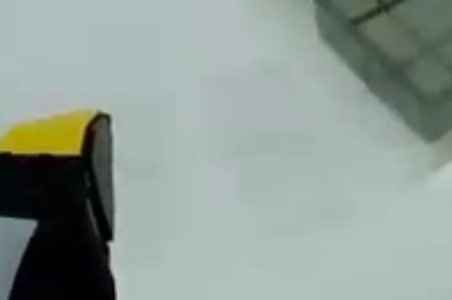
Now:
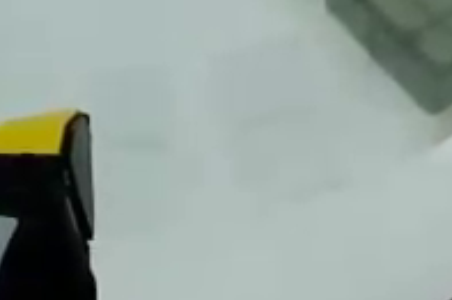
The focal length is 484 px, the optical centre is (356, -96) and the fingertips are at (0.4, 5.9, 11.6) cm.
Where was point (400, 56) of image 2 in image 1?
[391, 85]
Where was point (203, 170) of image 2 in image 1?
[201, 198]
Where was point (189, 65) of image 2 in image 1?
[184, 93]
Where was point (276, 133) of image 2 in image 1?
[272, 163]
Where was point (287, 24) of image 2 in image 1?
[280, 53]
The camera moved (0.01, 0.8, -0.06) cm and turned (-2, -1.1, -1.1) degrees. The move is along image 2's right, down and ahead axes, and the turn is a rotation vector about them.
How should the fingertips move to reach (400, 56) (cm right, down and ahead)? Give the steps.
In image 1: (391, 85)
Lens distortion: too large to triangulate
Estimated depth ~ 23.9 cm
Right of the camera ~ 2.3 cm
Down from the camera ~ 7.8 cm
Offset = (right, down, depth) - fingertips = (2.3, 7.8, 23.9) - (0.4, 5.9, 11.6) = (1.9, 1.9, 12.3) cm
Between the fingers? no
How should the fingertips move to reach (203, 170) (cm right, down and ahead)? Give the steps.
In image 1: (201, 198)
Lens distortion: too large to triangulate
Estimated depth ~ 21.3 cm
Right of the camera ~ -7.9 cm
Down from the camera ~ 13.7 cm
Offset = (right, down, depth) - fingertips = (-7.9, 13.7, 21.3) - (0.4, 5.9, 11.6) = (-8.3, 7.8, 9.7) cm
Between the fingers? no
